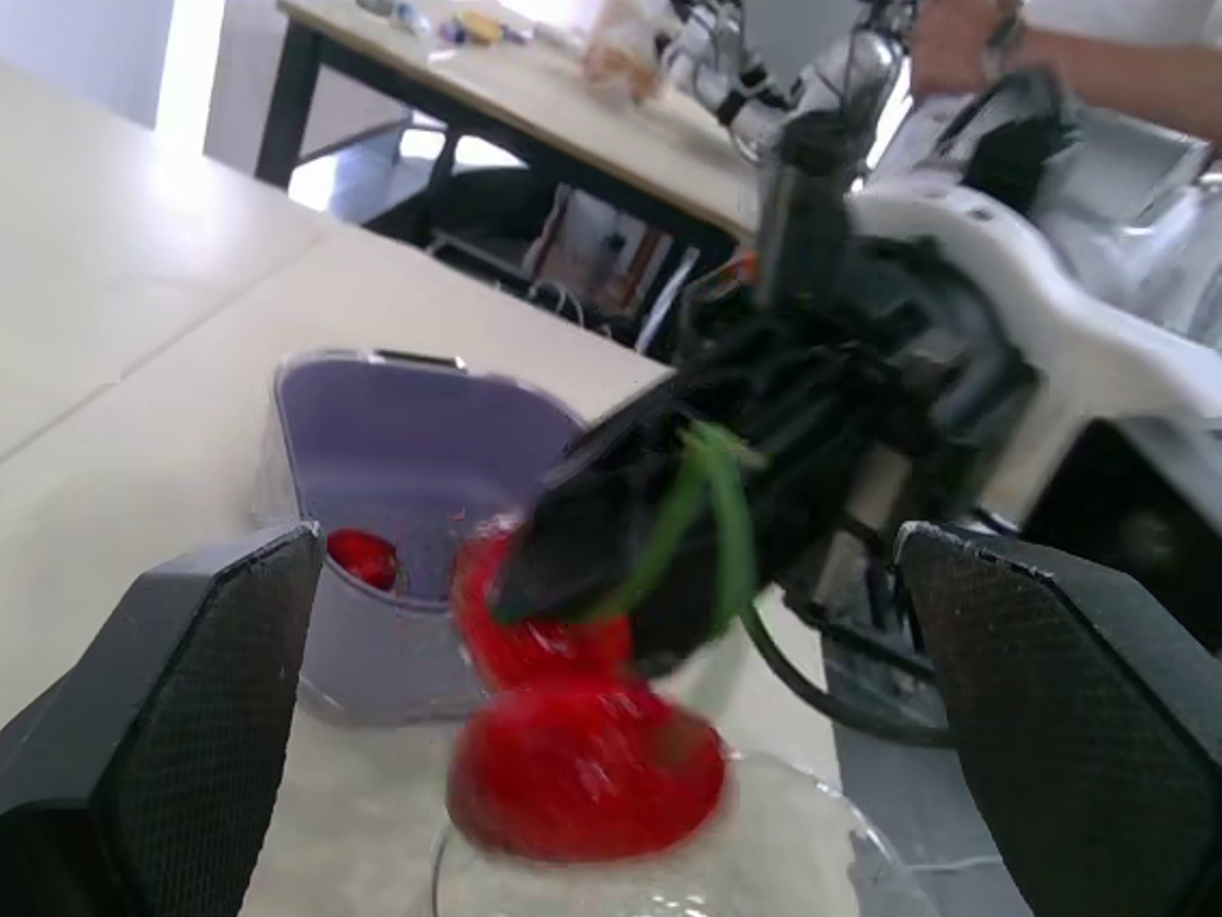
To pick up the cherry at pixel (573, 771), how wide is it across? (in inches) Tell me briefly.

Approximately 0.9 inches.

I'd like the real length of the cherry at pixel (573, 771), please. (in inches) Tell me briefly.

Around 1.4 inches long.

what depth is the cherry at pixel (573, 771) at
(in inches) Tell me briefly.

4.0 inches or so.

